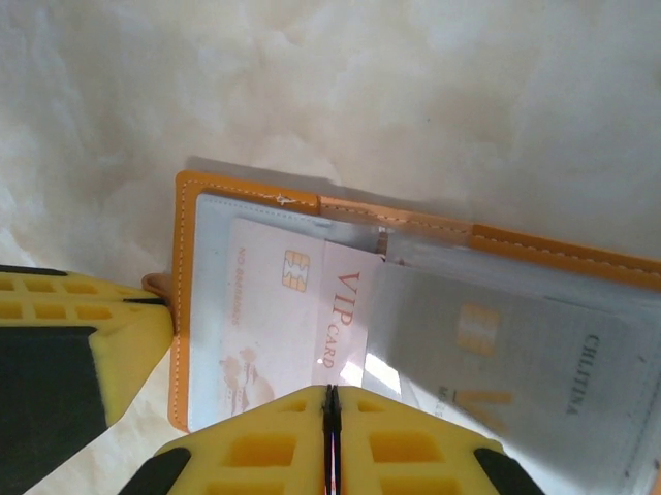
How far is it, along the gripper's heading, from the fingertips to the pale VIP credit card at [270, 321]? Answer in cm. Roughly is fine.
Answer: 4 cm forward.
How far do I need to slide sideways to line up with the pale VIP credit card at [270, 321]? Answer in cm. Roughly is fine.
Answer: Estimate: 2 cm to the left.
